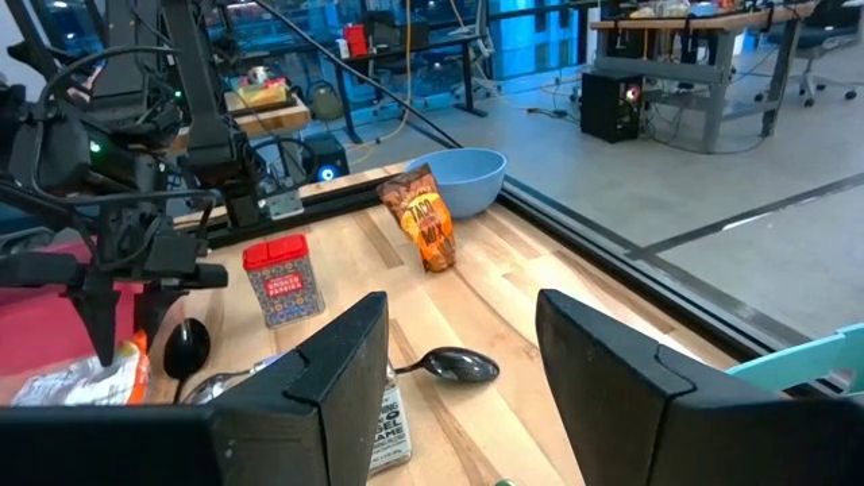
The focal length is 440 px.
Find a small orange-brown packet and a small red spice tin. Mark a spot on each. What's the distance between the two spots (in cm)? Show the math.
Small orange-brown packet: at (409, 195), depth ≈ 50.9 cm
Small red spice tin: at (277, 263), depth ≈ 44.4 cm
Gap in the image plane ≈ 15.1 cm
Depth gap = 50.9 - 44.4 = 6.5 cm
Total distance = √(gap in the image plane² + depth gap²) = √(15.1² + 6.5²) = 16.4 cm
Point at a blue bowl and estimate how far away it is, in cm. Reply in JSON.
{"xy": [466, 168], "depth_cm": 70.2}
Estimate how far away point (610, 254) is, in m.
0.487
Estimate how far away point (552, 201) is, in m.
2.676
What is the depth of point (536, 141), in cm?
375.1
